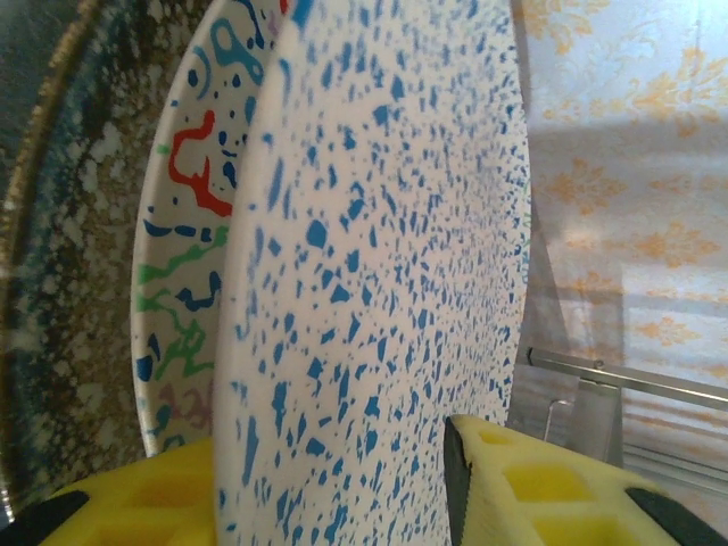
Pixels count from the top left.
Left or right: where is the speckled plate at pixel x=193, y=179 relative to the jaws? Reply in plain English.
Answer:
In the photo, the speckled plate at pixel x=193, y=179 is found to the left of the gripper.
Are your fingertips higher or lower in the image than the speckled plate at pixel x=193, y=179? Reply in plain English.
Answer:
In the image, the fingertips appear lower than the speckled plate at pixel x=193, y=179.
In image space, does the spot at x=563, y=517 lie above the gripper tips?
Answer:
No.
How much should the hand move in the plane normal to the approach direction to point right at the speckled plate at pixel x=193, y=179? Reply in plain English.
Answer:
To center the speckled plate at pixel x=193, y=179 on the tool axis, the gripper moves 3.4cm left and 5.1cm up.
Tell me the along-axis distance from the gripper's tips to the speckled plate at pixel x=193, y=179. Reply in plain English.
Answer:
The gripper's remaining advance to be level with the speckled plate at pixel x=193, y=179 is 1.7cm.
